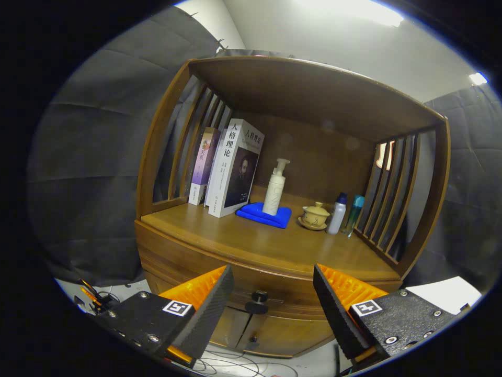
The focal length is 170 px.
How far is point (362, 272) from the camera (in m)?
0.25
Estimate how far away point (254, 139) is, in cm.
43.4
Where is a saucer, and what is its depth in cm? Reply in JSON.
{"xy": [308, 226], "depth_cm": 45.5}
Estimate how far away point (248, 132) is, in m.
0.39
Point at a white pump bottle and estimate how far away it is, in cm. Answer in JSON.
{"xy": [276, 184], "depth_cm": 46.7}
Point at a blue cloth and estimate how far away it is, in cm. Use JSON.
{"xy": [250, 212], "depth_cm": 44.1}
